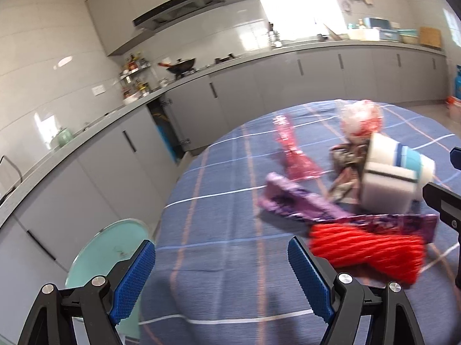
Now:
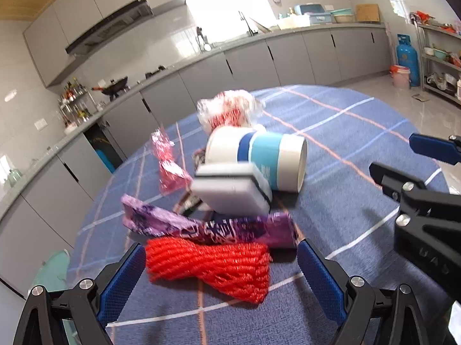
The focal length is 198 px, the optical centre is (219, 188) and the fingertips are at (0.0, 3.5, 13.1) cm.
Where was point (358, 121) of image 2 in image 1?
[446, 152]
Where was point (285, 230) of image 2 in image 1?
[432, 227]
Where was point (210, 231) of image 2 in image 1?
[379, 222]
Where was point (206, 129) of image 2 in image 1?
[349, 130]
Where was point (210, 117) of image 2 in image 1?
[359, 120]
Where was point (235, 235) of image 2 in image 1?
[401, 227]
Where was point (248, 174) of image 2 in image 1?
[414, 179]
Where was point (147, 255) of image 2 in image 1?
[314, 239]
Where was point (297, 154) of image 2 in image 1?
[430, 170]
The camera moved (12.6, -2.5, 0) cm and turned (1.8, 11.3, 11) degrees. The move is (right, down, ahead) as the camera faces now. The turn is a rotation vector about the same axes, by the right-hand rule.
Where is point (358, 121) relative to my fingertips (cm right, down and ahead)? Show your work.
In image 1: (446, 152)
Lens distortion: too large to triangulate
Depth by eye ~ 22.0 cm
Right of the camera ~ 20.0 cm
Down from the camera ~ -9.7 cm
From the fingertips = (right, down, depth) - fingertips = (20.0, -9.7, 22.0) - (0.0, 3.5, 13.1) = (20.0, -13.2, 8.9) cm
Between the fingers? no
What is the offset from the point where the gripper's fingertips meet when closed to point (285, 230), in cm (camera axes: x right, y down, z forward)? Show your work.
In image 1: (432, 227)
Lens distortion: too large to triangulate
Depth by eye ~ 12.8 cm
Right of the camera ~ 4.6 cm
Down from the camera ~ 2.8 cm
From the fingertips = (right, down, depth) - fingertips = (4.6, 2.8, 12.8) - (0.0, 3.5, 13.1) = (4.6, -0.7, -0.3) cm
Between the fingers? maybe
